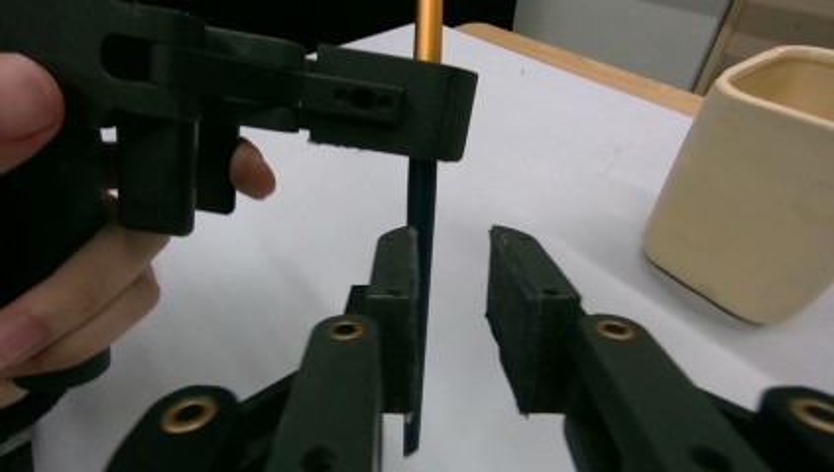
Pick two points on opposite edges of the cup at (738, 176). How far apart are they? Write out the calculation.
True span ~ 12.1 cm
Opposite edges: (738, 65), (738, 315)
Span in pixels = 315 - 65 = 250 px
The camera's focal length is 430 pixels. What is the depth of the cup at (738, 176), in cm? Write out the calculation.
Distance from the camera = focal length * true span / span in pixels = 430 * 12.1 / 250 = 20.8 cm
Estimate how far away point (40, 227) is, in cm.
12.1
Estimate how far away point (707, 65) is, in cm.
122.3
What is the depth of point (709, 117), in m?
0.189
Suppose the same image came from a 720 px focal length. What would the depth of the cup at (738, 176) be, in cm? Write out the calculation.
Distance from the camera = focal length * true span / span in pixels = 720 * 12.1 / 250 = 34.8 cm
